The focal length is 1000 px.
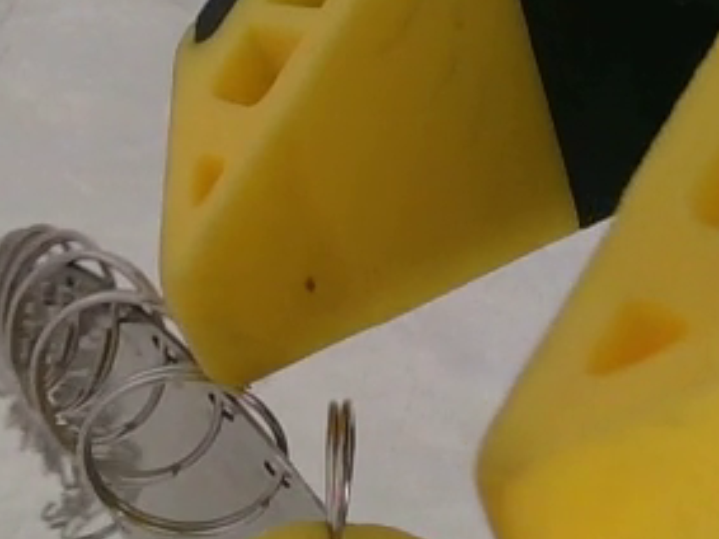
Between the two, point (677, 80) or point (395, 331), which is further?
point (395, 331)

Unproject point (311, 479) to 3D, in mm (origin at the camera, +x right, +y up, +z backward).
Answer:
(-17, -73, -354)

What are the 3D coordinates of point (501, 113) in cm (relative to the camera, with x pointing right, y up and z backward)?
(1.7, 1.9, -12.0)

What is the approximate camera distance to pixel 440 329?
39.7 centimetres

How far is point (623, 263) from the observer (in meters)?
0.07

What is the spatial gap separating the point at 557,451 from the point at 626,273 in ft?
0.04

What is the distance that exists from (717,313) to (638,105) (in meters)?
0.09

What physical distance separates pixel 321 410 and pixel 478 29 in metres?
0.27

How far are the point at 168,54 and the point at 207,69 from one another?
0.31 metres

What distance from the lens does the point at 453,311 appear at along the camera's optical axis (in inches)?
15.86

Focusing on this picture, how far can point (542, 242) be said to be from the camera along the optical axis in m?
0.13

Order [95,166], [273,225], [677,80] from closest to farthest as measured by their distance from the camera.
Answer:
[273,225] → [677,80] → [95,166]

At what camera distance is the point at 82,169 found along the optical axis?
14.63 inches

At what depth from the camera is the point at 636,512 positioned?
0.212 ft

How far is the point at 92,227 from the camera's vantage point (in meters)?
0.36

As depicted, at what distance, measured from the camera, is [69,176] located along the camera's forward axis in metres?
0.37

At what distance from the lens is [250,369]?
0.331 ft

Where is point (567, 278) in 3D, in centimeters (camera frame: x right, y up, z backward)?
(8.9, -0.3, -43.0)

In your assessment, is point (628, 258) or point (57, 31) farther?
point (57, 31)

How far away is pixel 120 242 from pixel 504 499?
0.32 m

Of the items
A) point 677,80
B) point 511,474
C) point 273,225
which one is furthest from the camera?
point 677,80
